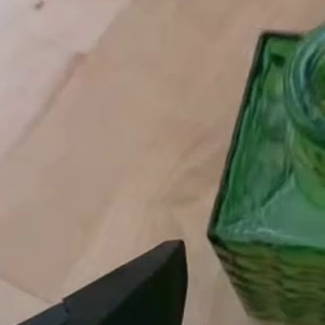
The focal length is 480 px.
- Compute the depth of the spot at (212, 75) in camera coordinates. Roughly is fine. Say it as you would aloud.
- twenty centimetres
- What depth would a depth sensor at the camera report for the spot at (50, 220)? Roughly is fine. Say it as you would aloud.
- eighteen centimetres
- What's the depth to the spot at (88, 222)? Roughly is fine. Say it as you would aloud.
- eighteen centimetres
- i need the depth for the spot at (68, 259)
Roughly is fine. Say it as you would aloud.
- seventeen centimetres
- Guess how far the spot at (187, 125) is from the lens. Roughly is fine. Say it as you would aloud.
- nineteen centimetres
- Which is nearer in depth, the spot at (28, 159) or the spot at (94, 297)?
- the spot at (94, 297)
